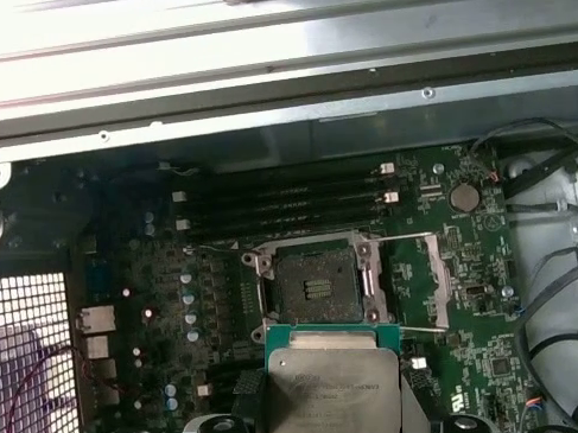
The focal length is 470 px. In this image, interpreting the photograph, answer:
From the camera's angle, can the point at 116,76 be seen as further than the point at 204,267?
Yes

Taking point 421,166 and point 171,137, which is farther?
point 421,166

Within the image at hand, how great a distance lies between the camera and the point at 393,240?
1.112 feet

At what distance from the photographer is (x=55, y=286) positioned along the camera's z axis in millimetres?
302

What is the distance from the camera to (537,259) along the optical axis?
34.5cm

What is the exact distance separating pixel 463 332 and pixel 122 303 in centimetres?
24.2

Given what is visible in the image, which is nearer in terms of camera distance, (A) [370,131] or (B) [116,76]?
(A) [370,131]

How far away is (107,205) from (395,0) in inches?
10.84

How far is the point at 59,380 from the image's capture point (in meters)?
0.292

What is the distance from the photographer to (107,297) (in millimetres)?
338

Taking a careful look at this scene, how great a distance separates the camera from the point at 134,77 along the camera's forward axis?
37.7 centimetres

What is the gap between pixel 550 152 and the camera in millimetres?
350

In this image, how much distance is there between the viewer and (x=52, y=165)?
25.4 centimetres

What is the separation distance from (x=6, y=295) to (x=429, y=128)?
0.260 meters

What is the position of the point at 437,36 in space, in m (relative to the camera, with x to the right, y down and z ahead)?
(0.117, -0.142, 0.363)

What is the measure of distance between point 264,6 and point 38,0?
185 millimetres

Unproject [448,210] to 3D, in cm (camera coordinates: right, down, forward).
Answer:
(11.5, -0.4, 33.8)

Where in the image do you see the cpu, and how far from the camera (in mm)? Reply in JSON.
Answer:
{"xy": [331, 401], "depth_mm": 157}
